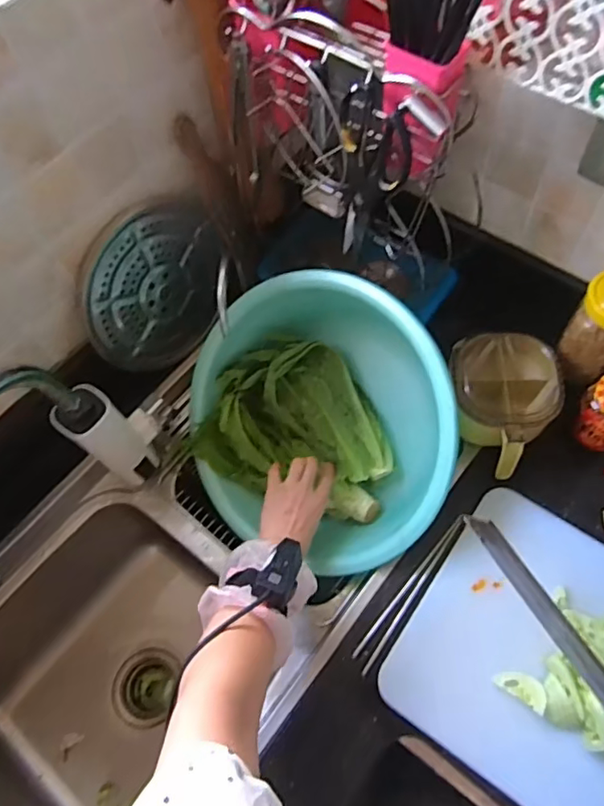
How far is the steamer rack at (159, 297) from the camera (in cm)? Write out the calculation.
Edges: (157, 201), (157, 370)
True size ≈ 22.7 cm
Size in pixels = 370 - 201 = 169 px
Focal length ≈ 560 px
Depth = focal length * true size / size in pixels = 560 * 22.7 / 169 = 75.2 cm
